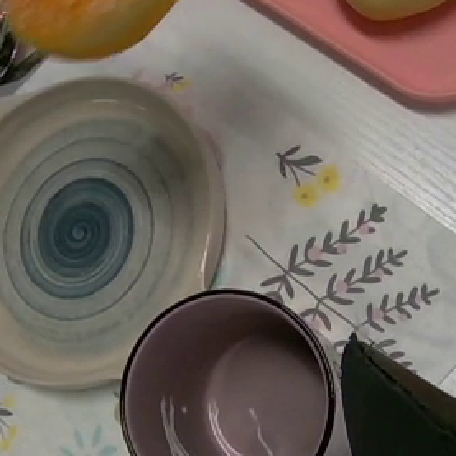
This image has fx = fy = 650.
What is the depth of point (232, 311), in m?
0.283
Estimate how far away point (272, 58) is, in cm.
36.8
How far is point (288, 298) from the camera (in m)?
0.336
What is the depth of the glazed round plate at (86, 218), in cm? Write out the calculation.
True span ≈ 18.6 cm
Edges: (64, 387), (103, 80)
Span in pixels = sqrt((103 - 64)^2 + (387 - 80)^2) = 309 px
Depth = focal length * true span / span in pixels = 650 * 18.6 / 309 = 39.1 cm
